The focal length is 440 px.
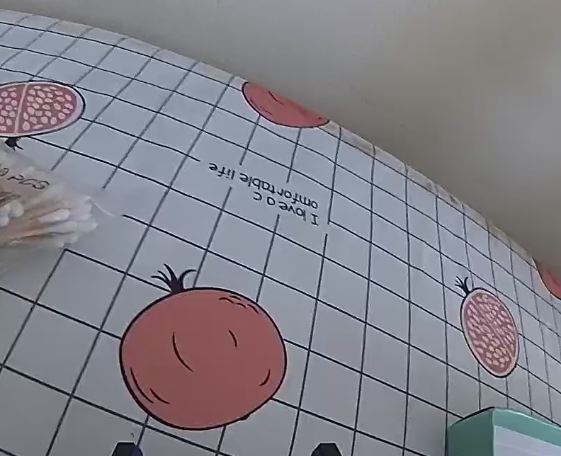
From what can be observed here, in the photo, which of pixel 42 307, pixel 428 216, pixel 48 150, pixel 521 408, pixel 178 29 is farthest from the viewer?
pixel 178 29

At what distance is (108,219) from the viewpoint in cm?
18.8

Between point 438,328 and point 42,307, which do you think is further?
point 438,328

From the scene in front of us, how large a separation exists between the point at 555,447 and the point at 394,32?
32.3cm

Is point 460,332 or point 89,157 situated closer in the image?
point 89,157

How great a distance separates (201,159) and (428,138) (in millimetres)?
233

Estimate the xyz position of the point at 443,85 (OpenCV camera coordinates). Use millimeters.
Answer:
(141, -130, 348)

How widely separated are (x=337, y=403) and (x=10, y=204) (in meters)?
0.156

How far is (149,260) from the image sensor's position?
0.183 metres

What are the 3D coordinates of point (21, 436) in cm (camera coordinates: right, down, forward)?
(-8.7, 6.6, 11.5)

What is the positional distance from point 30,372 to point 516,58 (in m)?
0.398

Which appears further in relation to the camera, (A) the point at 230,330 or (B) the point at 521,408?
(B) the point at 521,408

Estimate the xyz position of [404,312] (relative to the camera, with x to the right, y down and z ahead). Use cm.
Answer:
(7.0, 4.4, 23.3)

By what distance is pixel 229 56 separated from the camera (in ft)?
1.194

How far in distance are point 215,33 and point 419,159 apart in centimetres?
21.2

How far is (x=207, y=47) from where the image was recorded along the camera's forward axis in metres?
0.360

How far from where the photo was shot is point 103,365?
5.71 inches

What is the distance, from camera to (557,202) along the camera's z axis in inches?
15.17

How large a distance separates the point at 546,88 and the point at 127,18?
36.4cm

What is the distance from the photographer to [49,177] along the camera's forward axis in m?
0.160

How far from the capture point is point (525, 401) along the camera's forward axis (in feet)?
0.793

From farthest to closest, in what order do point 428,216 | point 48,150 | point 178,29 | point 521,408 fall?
1. point 178,29
2. point 428,216
3. point 521,408
4. point 48,150

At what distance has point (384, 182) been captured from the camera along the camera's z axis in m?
0.307
